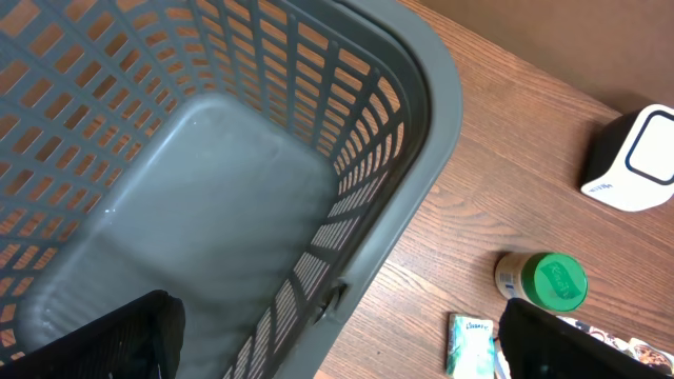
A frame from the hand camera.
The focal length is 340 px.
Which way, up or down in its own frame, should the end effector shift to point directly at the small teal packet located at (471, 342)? In the tool frame, pointing straight at the small teal packet located at (471, 342) requires the gripper to move down.
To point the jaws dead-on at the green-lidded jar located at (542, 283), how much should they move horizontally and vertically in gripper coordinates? The alignment correction needed for the green-lidded jar located at (542, 283) in the gripper's own frame is 23.1 centimeters to the right and 19.1 centimeters down.
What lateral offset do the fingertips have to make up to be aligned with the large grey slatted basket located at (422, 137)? 4.7 centimeters to the right to line up with the large grey slatted basket located at (422, 137).
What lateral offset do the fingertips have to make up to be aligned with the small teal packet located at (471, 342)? 16.3 centimeters to the right to line up with the small teal packet located at (471, 342).
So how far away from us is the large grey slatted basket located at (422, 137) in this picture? Looks like 18.9 centimeters.
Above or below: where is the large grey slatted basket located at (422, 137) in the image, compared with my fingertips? The large grey slatted basket located at (422, 137) appears above the fingertips in the image.
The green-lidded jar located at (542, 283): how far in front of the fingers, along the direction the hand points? Estimated 22.7 centimeters.
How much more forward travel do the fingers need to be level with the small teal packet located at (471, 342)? Around 22.0 centimeters to go.
